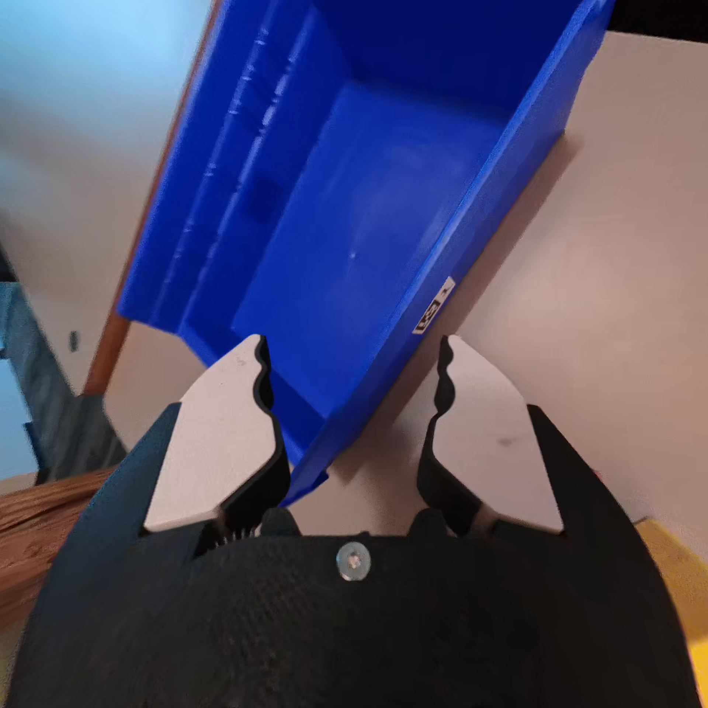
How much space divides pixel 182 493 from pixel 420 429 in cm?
18.6

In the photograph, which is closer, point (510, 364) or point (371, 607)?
point (371, 607)

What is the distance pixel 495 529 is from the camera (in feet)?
0.199

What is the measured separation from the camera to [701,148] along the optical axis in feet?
0.511

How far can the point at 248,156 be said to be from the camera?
0.797ft

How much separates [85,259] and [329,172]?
0.438m

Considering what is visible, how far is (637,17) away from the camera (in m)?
0.171

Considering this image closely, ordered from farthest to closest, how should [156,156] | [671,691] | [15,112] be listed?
[15,112], [156,156], [671,691]

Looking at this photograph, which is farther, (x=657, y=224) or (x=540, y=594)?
(x=657, y=224)

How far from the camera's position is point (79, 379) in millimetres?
462

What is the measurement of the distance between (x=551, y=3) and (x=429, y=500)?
207 mm

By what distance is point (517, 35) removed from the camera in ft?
0.489

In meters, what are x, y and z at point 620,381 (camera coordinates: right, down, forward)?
(0.153, 0.016, 0.170)

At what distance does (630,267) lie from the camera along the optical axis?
0.169m

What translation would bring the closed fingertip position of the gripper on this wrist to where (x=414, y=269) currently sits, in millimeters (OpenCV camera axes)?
(46, -57, 84)

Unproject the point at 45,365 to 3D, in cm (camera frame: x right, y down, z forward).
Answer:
(-267.8, 9.8, 257.6)

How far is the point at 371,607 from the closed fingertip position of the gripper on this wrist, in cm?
11.0

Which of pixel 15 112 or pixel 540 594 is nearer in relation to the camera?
pixel 540 594

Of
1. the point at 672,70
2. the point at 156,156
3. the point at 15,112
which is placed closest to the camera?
the point at 672,70

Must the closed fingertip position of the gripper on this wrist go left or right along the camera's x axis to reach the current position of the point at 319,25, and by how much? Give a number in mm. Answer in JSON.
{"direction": "left", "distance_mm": 25}

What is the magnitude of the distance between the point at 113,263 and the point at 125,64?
270mm

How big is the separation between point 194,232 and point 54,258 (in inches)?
19.16

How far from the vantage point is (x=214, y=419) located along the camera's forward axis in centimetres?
8.2

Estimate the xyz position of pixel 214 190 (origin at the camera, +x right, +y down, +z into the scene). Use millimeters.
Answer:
(-113, -132, 240)

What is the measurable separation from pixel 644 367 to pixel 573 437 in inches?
2.12

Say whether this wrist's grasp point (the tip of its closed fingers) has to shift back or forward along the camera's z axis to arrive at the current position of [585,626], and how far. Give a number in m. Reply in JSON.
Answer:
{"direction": "back", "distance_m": 0.101}

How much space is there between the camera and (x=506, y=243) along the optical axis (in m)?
0.200
